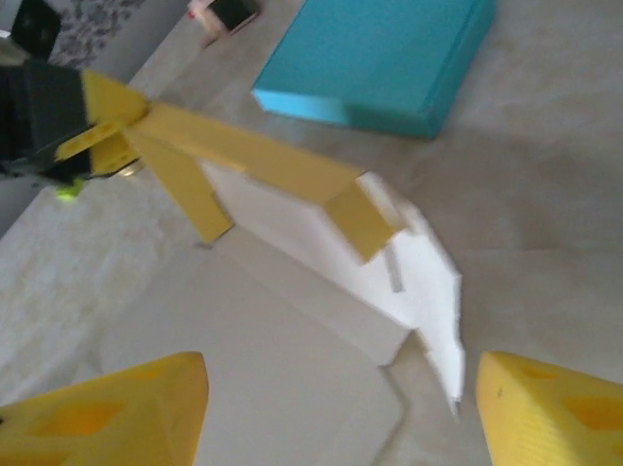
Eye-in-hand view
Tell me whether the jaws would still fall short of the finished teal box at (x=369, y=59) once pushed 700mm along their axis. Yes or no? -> No.
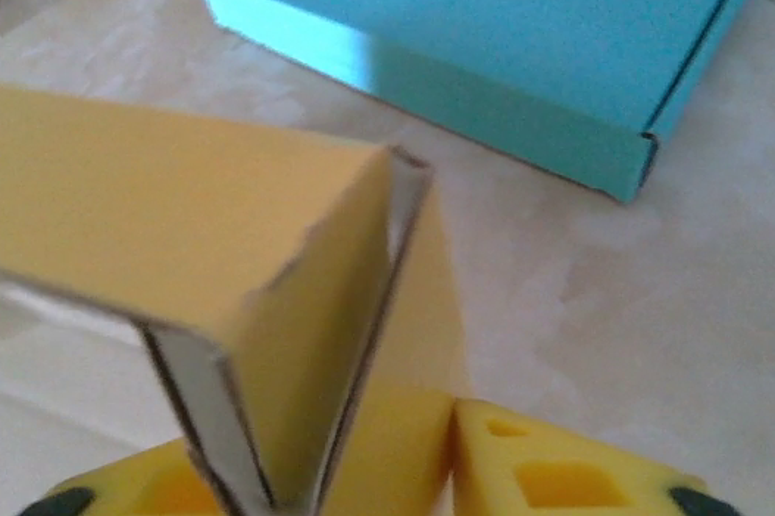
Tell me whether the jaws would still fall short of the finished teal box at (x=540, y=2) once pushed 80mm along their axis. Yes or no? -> Yes.
